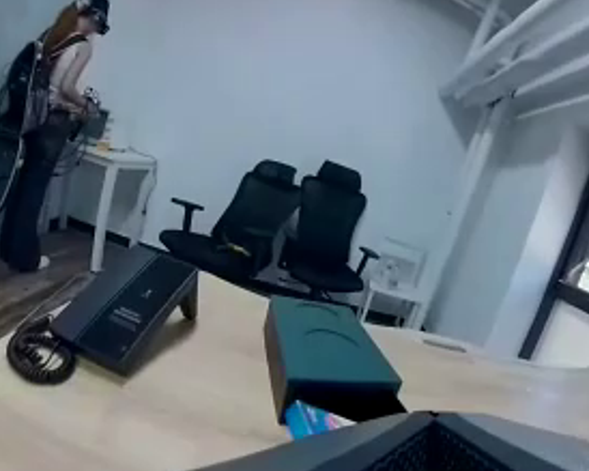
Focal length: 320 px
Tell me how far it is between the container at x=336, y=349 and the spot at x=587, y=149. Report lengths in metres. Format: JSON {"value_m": 1.81}
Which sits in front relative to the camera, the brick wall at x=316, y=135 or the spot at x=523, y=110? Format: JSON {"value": null}
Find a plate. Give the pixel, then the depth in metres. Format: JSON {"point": null, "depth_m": null}
